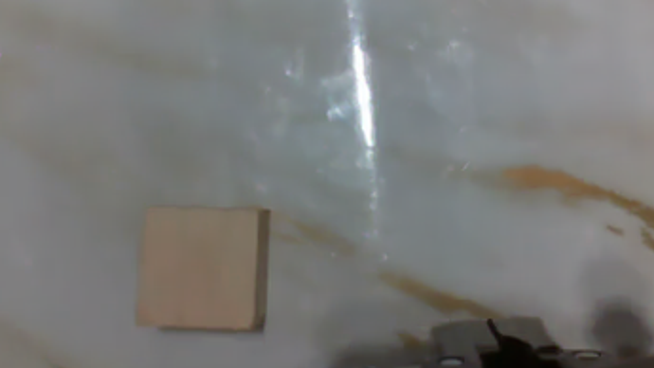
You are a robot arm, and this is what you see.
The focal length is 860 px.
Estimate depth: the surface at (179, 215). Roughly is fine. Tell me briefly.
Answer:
40 cm from the camera.
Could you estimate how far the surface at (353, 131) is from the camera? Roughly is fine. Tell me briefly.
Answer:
Approximately 40 cm.
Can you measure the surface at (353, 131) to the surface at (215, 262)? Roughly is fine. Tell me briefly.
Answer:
About 9 cm.
